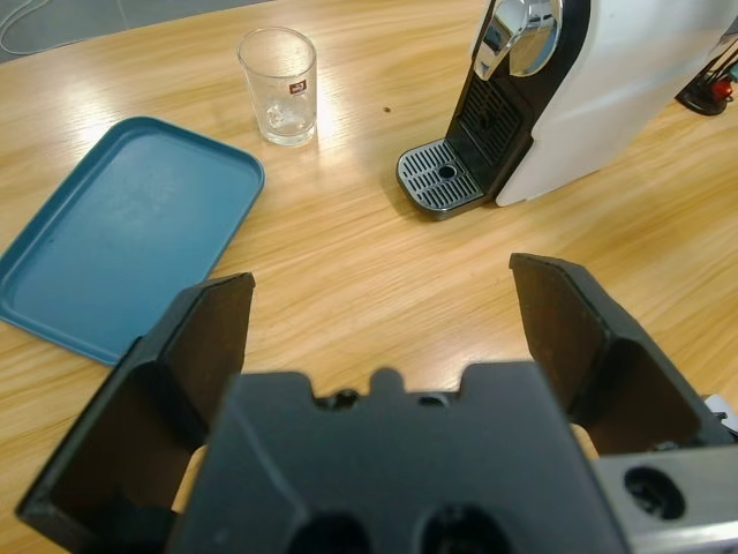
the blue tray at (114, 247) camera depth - 12.5 inches
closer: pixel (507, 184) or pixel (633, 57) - pixel (633, 57)
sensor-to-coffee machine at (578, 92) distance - 10.0 inches
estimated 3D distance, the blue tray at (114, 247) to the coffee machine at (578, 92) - 16.3 inches
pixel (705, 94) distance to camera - 19.5 inches
